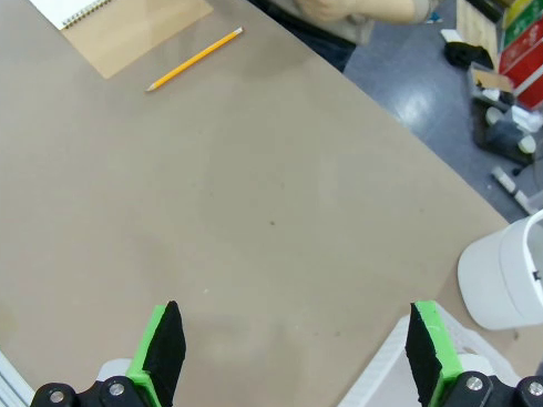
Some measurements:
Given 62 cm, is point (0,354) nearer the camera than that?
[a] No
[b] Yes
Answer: b
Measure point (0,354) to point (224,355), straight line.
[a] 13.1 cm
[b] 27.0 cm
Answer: b
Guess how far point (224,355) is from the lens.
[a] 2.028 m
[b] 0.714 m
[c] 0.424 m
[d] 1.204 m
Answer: c
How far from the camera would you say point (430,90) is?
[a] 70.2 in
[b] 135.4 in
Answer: a
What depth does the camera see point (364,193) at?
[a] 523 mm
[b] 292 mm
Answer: a
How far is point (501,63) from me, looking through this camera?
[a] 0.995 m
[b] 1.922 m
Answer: b
